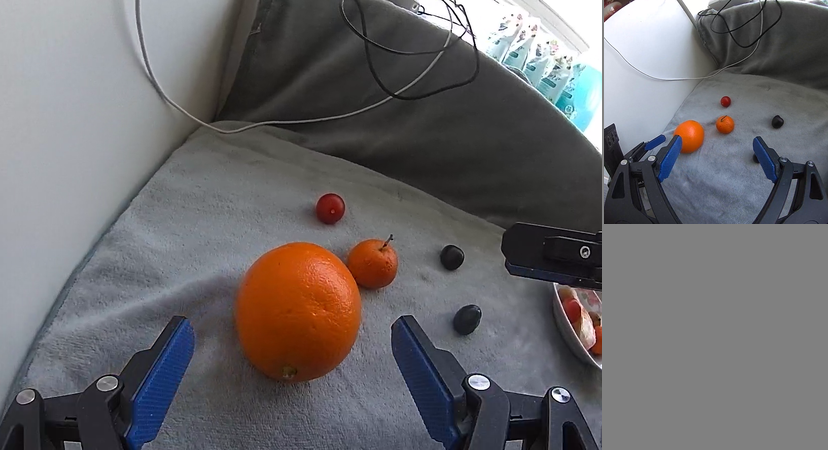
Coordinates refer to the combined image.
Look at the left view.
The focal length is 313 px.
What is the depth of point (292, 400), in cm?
14.6
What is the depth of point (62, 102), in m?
0.10
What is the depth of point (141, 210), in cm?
20.5
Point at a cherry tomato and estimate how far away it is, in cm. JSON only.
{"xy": [330, 208], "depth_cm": 25.3}
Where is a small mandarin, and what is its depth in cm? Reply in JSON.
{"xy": [373, 262], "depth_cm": 21.0}
